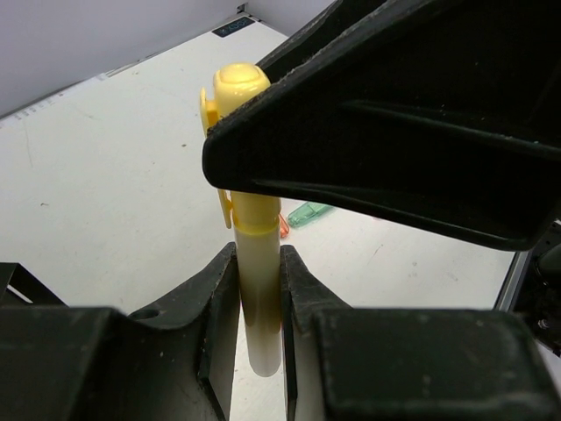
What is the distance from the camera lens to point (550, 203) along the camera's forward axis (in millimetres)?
74

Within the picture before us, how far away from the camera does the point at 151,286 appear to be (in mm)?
402

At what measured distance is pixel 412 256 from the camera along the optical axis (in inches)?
18.32

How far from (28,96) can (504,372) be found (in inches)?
28.08

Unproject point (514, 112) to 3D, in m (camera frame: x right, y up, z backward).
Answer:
(0.053, 0.022, -0.075)

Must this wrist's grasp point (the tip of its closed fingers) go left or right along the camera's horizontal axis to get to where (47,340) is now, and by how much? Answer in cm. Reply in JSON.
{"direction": "left", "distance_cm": 1.6}

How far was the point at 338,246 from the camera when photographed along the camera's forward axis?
462 millimetres

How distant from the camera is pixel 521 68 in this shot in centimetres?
6.9

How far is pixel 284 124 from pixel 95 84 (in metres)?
0.64

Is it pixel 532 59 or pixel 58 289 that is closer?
pixel 532 59

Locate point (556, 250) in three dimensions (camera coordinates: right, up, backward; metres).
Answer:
(0.362, -0.047, -0.437)

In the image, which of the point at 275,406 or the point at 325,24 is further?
the point at 325,24

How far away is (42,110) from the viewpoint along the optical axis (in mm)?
548

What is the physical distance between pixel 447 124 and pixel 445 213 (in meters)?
0.02

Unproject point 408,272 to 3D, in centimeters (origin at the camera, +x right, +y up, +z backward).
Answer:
(17.7, -7.7, -45.1)

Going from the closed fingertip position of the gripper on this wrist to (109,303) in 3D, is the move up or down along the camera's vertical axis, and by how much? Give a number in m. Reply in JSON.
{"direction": "down", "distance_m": 0.085}

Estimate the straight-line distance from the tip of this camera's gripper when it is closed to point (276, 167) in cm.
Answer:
7.2

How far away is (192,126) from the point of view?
1.839 feet

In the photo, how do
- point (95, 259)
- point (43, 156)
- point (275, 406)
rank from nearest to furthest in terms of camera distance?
point (275, 406) → point (95, 259) → point (43, 156)

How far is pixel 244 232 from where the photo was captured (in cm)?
10.5

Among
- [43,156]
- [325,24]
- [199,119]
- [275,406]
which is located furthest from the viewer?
[199,119]

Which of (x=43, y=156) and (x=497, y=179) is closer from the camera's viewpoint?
(x=497, y=179)

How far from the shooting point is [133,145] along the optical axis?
0.53m

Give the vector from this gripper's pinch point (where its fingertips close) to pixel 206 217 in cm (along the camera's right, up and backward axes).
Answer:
(-8.6, 1.2, -31.6)

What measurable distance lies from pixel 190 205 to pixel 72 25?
0.37 meters

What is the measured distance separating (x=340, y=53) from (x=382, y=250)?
428 mm
